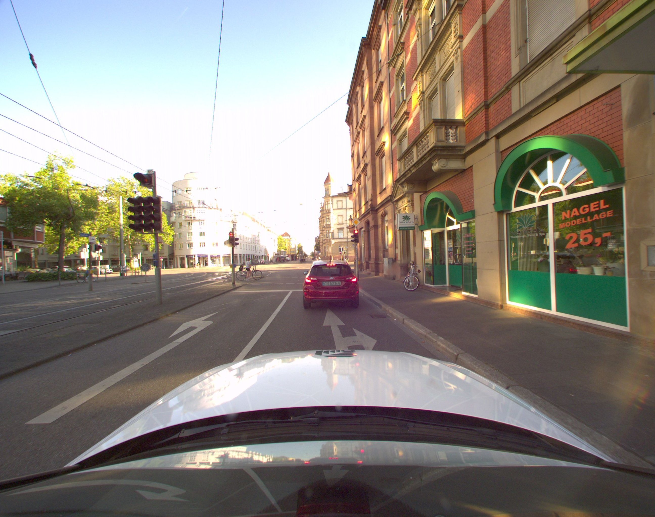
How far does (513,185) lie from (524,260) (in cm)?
186

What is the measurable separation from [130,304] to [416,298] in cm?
974

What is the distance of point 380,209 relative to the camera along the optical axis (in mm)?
16521

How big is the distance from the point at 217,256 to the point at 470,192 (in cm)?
6817

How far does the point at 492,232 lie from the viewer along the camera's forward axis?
624cm

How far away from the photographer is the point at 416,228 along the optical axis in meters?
10.7

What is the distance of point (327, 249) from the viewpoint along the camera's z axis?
69.4m

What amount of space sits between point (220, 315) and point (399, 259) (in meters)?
9.47

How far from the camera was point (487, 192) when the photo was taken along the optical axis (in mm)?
6386

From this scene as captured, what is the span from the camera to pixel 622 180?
12.2ft

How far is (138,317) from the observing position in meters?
6.35

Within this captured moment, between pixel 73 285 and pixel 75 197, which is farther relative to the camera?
pixel 75 197

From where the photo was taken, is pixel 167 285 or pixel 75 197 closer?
pixel 167 285

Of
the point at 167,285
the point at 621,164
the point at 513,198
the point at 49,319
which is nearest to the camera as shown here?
the point at 621,164

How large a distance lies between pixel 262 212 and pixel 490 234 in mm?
18879

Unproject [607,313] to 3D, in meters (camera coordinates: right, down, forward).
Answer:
(4.51, 0.91, 4.02)

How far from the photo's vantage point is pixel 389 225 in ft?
48.7

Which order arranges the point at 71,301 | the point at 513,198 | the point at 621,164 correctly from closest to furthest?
the point at 621,164, the point at 513,198, the point at 71,301

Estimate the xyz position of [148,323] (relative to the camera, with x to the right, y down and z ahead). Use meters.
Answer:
(-4.44, 1.59, 5.94)

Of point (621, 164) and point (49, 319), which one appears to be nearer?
point (621, 164)

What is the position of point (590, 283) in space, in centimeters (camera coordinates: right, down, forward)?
(447, 46, 424)

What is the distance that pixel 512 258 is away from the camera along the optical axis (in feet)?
20.0

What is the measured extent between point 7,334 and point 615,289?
451 inches
